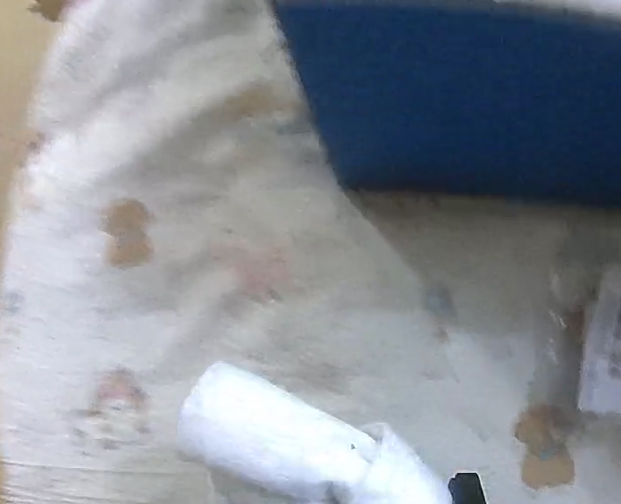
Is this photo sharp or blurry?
Somewhat blurry
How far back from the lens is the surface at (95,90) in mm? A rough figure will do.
275
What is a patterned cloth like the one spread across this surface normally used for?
It is normally used to cover and protect a surface such as a bed or table.
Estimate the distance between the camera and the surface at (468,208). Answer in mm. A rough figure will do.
205
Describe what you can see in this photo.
A pale, wrinkled cloth with faded brown and pink cartoon-like prints covers most of the view. A dark blue object with straight edges sits at the upper right, and a white rolled fabric-like item lies near the bottom. A small black object and part of something pale are also visible towards the lower right.
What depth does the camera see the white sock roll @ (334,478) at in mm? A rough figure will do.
103
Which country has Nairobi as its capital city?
Kenya
